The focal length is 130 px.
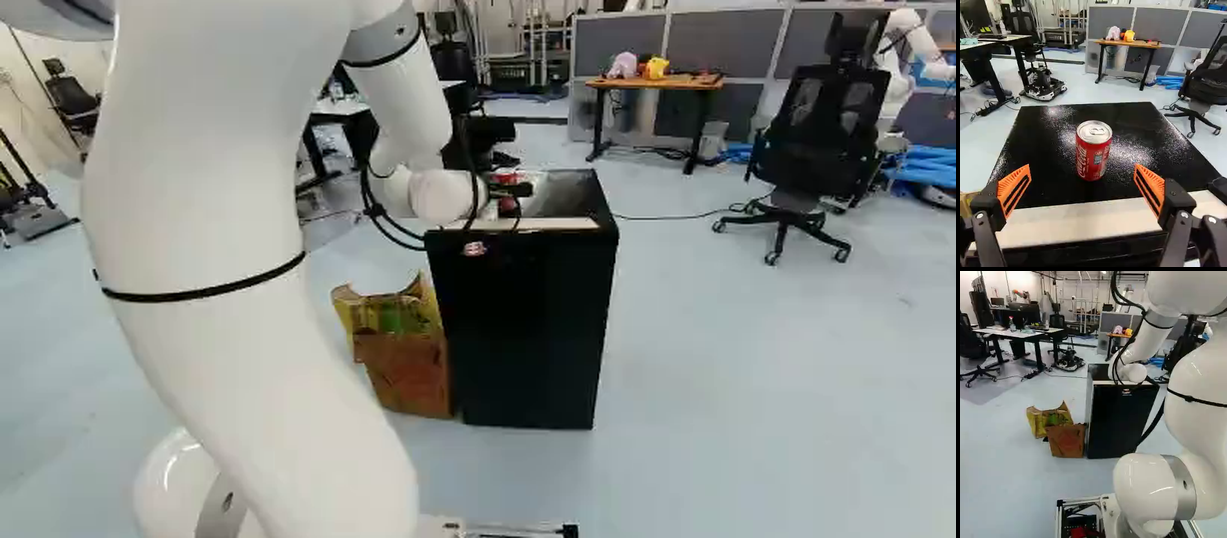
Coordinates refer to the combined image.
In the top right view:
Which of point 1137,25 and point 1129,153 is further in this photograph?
point 1137,25

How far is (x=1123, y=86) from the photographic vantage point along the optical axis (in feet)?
9.001

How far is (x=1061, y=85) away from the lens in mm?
2290

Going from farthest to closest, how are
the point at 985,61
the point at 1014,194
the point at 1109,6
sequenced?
the point at 1109,6 → the point at 985,61 → the point at 1014,194

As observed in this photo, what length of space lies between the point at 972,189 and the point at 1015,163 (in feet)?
3.729

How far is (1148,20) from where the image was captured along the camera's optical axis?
7.881ft

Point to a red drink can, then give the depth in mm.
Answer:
[1092, 153], 204 mm

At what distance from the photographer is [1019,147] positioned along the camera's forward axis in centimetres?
30.2

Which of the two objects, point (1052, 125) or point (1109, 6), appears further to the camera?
point (1109, 6)

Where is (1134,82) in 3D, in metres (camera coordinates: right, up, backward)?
(0.875, 1.089, -2.980)

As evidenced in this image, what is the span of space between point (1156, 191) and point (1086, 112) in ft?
1.109

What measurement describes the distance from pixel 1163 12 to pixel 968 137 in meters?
3.382

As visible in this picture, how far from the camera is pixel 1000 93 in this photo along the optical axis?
180.0cm

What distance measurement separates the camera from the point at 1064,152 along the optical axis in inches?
11.95

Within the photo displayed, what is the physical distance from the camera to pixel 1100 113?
0.439m

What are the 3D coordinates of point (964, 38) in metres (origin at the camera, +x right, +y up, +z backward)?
(-1.423, 1.057, -1.351)

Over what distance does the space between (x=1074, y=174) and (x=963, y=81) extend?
3.696 meters

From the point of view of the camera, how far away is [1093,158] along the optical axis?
0.689ft
